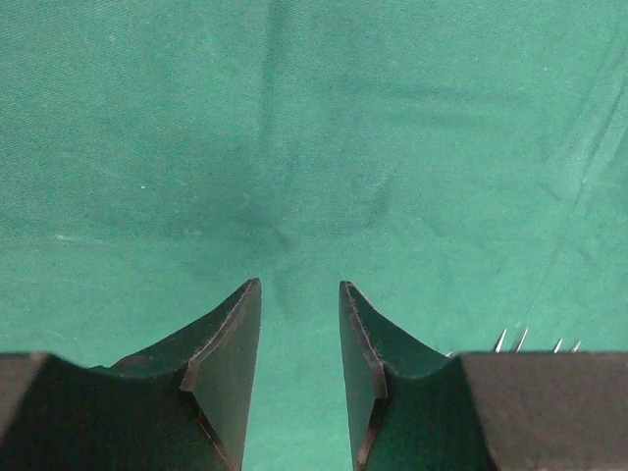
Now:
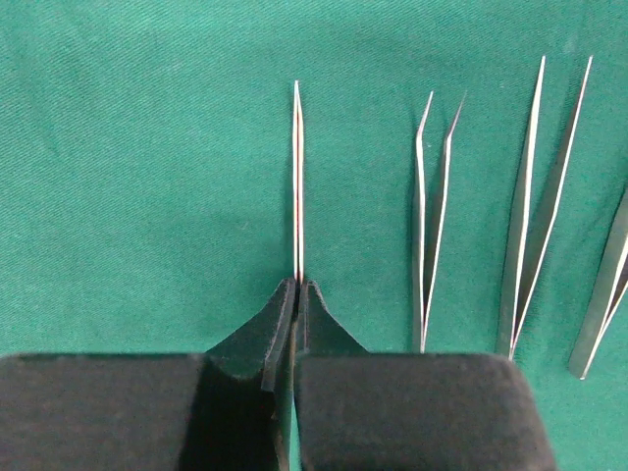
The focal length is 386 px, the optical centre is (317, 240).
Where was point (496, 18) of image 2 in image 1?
[486, 313]
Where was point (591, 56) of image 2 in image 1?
[527, 327]
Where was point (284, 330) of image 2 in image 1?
on the gripper
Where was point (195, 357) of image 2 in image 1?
on the gripper
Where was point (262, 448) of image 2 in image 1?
on the gripper
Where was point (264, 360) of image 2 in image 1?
on the gripper
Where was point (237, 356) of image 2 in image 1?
on the gripper
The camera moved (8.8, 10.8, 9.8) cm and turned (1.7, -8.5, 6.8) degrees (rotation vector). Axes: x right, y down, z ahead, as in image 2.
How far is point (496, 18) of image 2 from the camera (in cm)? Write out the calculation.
In image 1: (486, 313)
Lens distortion: small
Without the rotation = (486, 313) rotated by (-1.7, 8.5, -6.8) degrees = (570, 306)
Shift in y = 306 − 18 = 288 px
Pixels from centre = 306 − 240 = 66 px
Depth = (focal length × move down − pixels from centre × move ahead) ÷ shift = (386 × 10.8 − 66 × 9.8) ÷ 288 = (4168.8 − 646.8) ÷ 288 = 3522 ÷ 288 = 12.2 cm
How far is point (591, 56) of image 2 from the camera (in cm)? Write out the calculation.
In image 1: (527, 327)
Lens distortion: small
Without the rotation = (527, 327) rotated by (-1.7, 8.5, -6.8) degrees = (621, 317)
Shift in y = 317 − 56 = 261 px
Pixels from centre = 317 − 240 = 77 px
Depth = (focal length × move down − pixels from centre × move ahead) ÷ shift = (386 × 10.8 − 77 × 9.8) ÷ 261 = (4168.8 − 754.6) ÷ 261 = 3414.2 ÷ 261 = 13.1 cm
